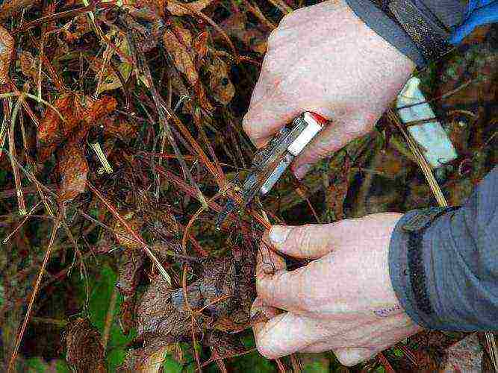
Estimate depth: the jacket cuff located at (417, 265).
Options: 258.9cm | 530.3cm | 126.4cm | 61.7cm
61.7cm
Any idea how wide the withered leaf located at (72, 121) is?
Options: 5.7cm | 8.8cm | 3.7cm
3.7cm
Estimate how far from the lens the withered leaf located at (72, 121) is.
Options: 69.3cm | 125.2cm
69.3cm
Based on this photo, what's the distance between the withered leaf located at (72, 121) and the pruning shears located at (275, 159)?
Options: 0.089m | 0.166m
0.166m
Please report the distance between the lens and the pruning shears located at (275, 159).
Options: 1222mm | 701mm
701mm
